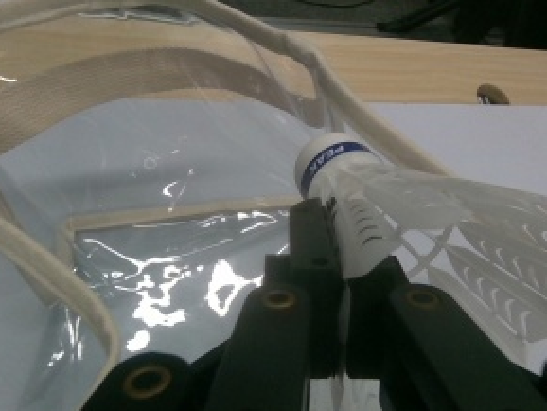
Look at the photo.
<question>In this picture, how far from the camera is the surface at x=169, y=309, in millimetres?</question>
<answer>around 279 mm</answer>
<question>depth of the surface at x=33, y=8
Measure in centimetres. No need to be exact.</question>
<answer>around 20 cm</answer>
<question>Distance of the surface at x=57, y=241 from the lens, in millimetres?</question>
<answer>around 275 mm</answer>
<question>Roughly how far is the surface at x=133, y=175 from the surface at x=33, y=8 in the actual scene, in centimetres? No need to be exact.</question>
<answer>around 13 cm</answer>
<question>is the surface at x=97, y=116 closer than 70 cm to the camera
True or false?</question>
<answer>true</answer>
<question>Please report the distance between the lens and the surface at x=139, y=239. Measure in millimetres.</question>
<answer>around 290 mm</answer>
